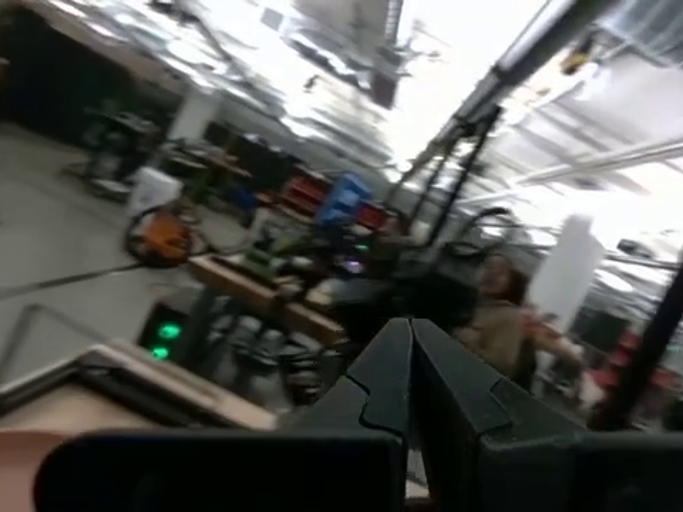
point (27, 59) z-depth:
545.2 centimeters
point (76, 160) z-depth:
569.2 centimeters
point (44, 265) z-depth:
328.1 centimeters
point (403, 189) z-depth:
531.3 centimeters
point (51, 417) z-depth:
59.3 centimeters
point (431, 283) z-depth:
43.5 centimeters
